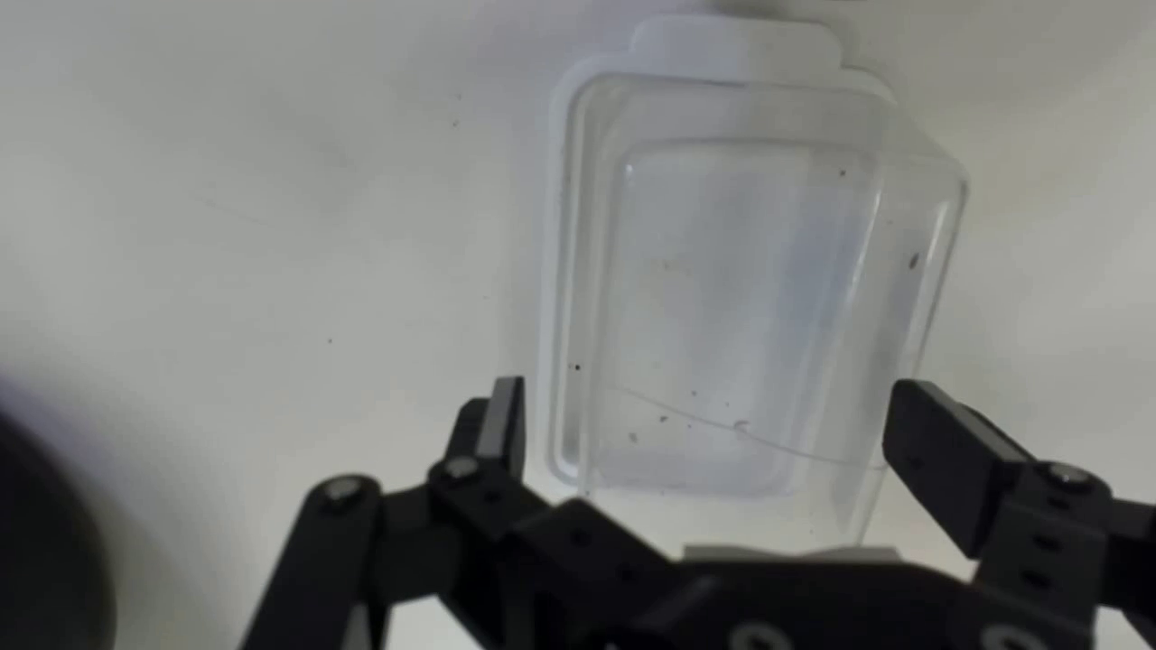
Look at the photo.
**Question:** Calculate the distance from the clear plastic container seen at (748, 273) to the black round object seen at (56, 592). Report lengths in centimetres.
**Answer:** 29.6

